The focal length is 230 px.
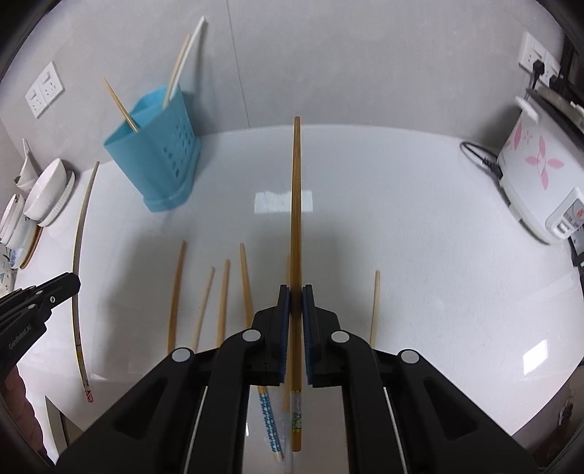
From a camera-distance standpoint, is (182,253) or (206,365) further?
(182,253)

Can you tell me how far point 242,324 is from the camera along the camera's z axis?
0.675ft

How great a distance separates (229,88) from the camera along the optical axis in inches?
11.55

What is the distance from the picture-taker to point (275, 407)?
0.532 ft

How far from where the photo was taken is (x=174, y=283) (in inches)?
8.98

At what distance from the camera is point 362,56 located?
24.6cm

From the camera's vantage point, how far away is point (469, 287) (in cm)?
20.9

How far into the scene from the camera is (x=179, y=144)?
265 millimetres

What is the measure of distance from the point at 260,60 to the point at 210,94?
0.332 feet

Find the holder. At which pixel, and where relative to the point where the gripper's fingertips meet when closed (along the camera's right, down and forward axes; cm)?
(157, 153), offset (-16.7, -13.6, 8.7)

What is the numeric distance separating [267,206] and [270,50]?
236 mm

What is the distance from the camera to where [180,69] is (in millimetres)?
212

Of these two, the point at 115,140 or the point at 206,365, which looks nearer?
the point at 206,365

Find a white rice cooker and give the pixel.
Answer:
(540, 175)

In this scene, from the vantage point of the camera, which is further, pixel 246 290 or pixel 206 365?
pixel 246 290

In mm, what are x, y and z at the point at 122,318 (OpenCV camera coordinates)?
(-219, 101, 204)

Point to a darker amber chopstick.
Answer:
(296,204)

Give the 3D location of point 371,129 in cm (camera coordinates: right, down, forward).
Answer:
(13.5, -19.7, 36.0)

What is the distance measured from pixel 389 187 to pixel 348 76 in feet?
0.621

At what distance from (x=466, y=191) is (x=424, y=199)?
3.90 inches
